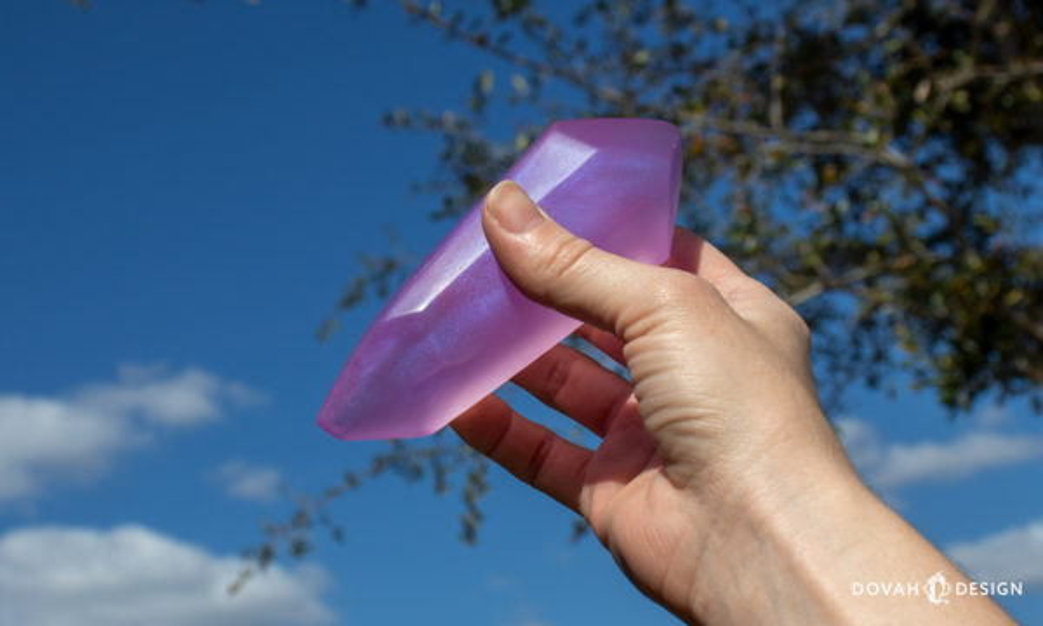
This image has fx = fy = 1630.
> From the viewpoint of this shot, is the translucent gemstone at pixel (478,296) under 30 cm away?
No.
